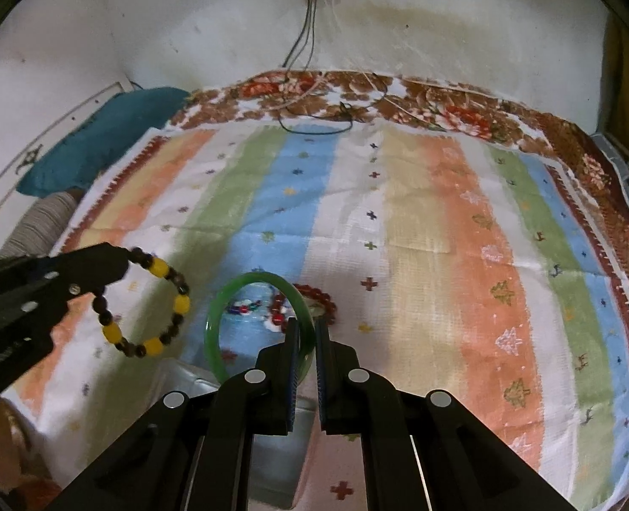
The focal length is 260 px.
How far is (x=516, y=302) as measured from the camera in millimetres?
269

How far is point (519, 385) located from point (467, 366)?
0.261 feet

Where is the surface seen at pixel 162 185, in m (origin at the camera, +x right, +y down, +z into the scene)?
(-0.330, -0.156, 0.489)

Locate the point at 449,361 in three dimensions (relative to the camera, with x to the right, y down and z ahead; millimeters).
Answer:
(144, 111, 235)

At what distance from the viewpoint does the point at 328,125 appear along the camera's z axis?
0.598 meters

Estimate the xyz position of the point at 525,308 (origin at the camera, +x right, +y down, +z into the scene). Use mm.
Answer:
(284, 68, 262)

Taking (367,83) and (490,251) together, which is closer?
(490,251)

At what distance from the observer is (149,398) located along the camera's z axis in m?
0.215

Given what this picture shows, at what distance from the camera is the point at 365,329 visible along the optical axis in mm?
268

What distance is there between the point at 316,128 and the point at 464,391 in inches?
24.03

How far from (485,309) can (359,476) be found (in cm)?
23.8

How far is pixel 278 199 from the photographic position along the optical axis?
421 millimetres

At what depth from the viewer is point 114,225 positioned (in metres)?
0.419

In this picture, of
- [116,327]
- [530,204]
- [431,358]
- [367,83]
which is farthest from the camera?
[367,83]

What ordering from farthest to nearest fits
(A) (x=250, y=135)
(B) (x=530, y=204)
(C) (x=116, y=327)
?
1. (A) (x=250, y=135)
2. (B) (x=530, y=204)
3. (C) (x=116, y=327)

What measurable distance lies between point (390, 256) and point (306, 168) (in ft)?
0.810

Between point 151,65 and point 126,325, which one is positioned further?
point 151,65

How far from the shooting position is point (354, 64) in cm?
71.0

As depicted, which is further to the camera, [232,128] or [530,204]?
[232,128]

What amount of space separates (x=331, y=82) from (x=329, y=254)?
70.0 cm

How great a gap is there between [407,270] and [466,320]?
0.322 feet

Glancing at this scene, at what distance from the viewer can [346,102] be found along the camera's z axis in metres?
0.669

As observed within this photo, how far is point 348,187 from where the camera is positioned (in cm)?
42.4
